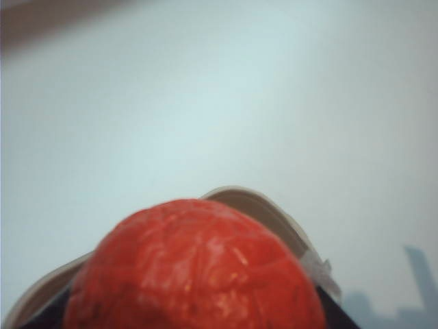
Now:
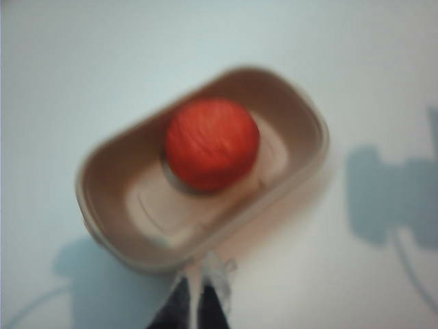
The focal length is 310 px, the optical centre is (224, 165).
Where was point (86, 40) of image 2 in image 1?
[59, 139]
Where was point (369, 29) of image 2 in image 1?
[344, 162]
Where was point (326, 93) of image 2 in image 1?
[310, 221]
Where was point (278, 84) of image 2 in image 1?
[270, 211]
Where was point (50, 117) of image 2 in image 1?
out of view
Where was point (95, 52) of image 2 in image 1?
[66, 153]
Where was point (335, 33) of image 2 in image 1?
[314, 161]
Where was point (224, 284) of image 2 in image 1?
out of view
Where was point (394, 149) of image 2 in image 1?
[383, 288]
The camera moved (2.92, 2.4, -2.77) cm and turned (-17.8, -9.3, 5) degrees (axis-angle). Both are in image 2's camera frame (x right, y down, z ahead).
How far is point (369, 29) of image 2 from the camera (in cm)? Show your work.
In image 1: (344, 162)
Lens distortion: small
With the camera's turn undone = (344, 162) rotated by (17.8, 9.3, -5) degrees = (411, 43)
Disparity in x = 411 - 369 = 42 px
Pixels from centre = 411 - 224 = 187 px
Depth = (focal length · move right - pixels from centre · move ahead) / disparity = (310 · 2.92 - 187 · (-2.77)) / 42 = (905.2 - (-517.99)) / 42 = 1423.19 / 42 = 33.9 cm
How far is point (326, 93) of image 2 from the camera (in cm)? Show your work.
In image 1: (310, 221)
Lens distortion: small
With the camera's turn undone = (310, 221) rotated by (17.8, 9.3, -5) degrees = (368, 114)
Disparity in x = 368 - 326 = 42 px
Pixels from centre = 368 - 224 = 144 px
Depth = (focal length · move right - pixels from centre · move ahead) / disparity = (310 · 2.92 - 144 · (-2.77)) / 42 = (905.2 - (-398.88)) / 42 = 1304.08 / 42 = 31.0 cm
